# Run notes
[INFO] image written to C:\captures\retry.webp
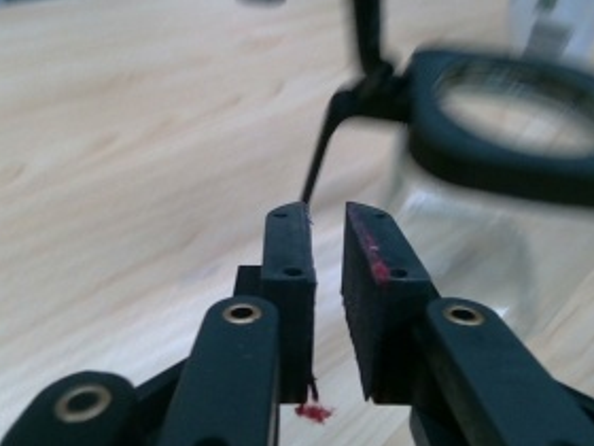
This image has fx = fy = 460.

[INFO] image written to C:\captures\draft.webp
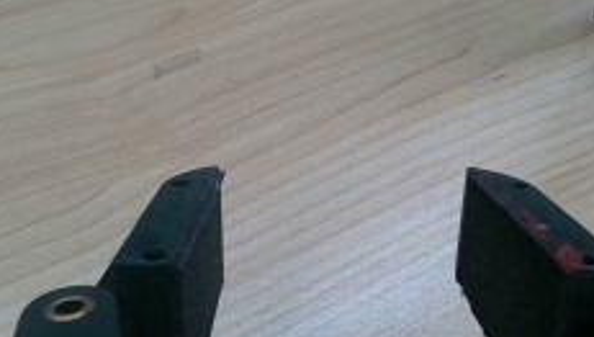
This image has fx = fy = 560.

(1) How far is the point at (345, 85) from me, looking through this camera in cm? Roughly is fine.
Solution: roughly 22 centimetres
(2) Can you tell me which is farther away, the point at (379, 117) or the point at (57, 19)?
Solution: the point at (57, 19)
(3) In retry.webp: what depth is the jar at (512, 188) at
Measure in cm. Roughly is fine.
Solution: roughly 13 centimetres
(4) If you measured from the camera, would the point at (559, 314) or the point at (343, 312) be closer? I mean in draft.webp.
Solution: the point at (559, 314)
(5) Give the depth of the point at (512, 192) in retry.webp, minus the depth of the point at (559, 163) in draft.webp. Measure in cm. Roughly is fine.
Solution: -6 centimetres
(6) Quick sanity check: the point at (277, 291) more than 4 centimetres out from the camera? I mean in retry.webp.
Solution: yes
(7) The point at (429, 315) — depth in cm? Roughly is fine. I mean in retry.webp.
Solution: roughly 7 centimetres
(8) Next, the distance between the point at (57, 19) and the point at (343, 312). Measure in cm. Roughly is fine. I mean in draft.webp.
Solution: roughly 20 centimetres
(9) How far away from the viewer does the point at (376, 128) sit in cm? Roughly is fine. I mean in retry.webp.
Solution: roughly 28 centimetres
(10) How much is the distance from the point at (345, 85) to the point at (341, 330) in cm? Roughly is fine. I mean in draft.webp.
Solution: roughly 11 centimetres
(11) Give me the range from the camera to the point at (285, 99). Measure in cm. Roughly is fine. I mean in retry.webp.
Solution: roughly 30 centimetres
